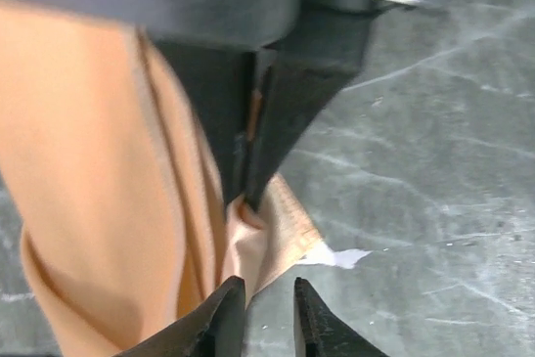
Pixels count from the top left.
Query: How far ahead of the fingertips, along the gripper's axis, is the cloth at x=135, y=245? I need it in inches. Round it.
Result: 2
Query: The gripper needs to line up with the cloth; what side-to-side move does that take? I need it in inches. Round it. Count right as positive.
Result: -3
